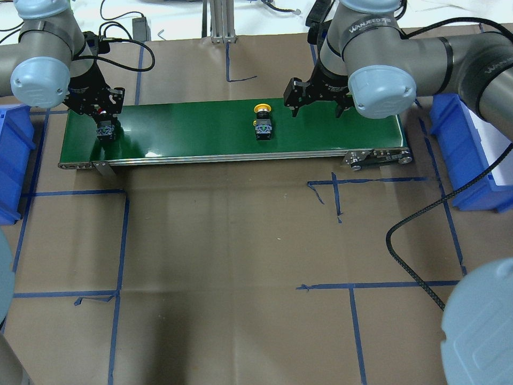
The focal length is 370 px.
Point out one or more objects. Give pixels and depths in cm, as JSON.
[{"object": "aluminium frame post", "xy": [222, 16], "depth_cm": 98.6}, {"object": "black power adapter", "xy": [141, 31], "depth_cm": 120.8}]
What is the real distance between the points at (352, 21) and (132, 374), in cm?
71.8
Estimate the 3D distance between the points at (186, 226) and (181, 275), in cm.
11.0
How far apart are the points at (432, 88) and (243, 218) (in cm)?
47.0
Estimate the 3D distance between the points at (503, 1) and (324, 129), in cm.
86.0
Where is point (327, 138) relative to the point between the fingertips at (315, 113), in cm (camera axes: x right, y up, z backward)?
4.2, -4.7, -5.4
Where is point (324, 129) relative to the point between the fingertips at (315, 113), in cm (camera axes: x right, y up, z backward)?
3.9, -2.2, -7.2
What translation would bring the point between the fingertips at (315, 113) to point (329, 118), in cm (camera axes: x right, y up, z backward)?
5.3, 0.4, -7.6
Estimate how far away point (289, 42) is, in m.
1.054
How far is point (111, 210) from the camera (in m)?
0.874
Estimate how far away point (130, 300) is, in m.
0.791
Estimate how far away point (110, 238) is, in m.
0.846
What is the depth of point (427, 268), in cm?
78.3
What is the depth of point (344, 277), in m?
0.785
